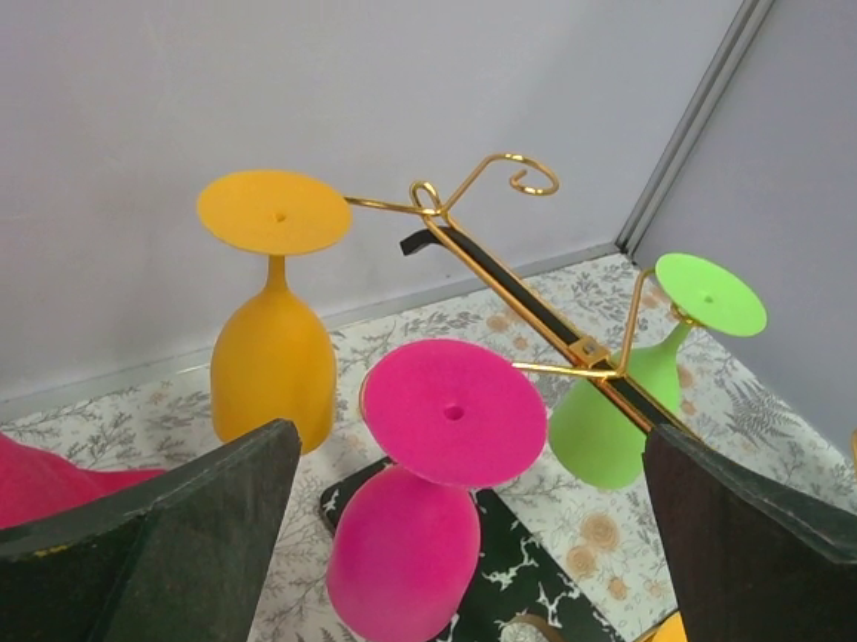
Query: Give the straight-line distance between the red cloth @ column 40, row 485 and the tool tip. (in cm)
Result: 35.1 cm
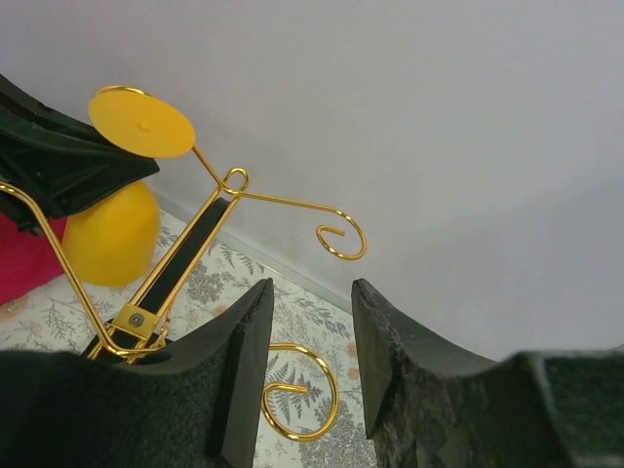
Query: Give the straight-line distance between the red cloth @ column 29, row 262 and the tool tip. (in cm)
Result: 45.0 cm
